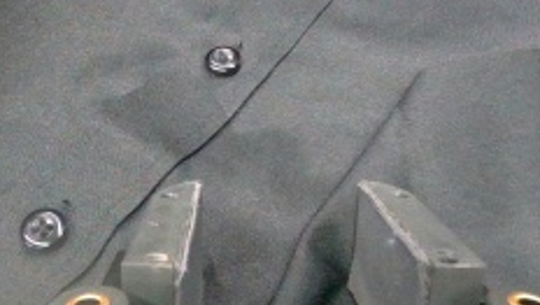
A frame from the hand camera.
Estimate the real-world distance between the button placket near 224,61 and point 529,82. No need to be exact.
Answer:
Measured in 3D, the distance from the button placket near 224,61 to point 529,82 is 81 millimeters.
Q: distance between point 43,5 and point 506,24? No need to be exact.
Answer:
A string stretched from point 43,5 to point 506,24 would measure 147 millimeters.
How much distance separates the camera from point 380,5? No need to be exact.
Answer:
Relative to the camera, point 380,5 sits at a depth of 163 millimeters.
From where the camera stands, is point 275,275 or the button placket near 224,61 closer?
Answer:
Of point 275,275 and the button placket near 224,61, the lower depth value goes to point 275,275.
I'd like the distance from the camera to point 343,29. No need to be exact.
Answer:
The z-distance from the camera to point 343,29 is 157 millimeters.
